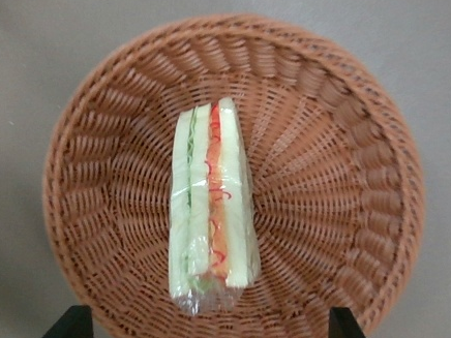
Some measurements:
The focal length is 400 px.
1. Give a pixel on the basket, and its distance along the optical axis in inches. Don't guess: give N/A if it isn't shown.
(343, 190), 13 inches
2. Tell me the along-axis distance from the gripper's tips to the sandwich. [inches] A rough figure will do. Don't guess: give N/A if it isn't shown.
4 inches
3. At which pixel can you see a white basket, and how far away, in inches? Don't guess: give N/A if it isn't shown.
N/A
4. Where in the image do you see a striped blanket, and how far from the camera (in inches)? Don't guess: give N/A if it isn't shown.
N/A
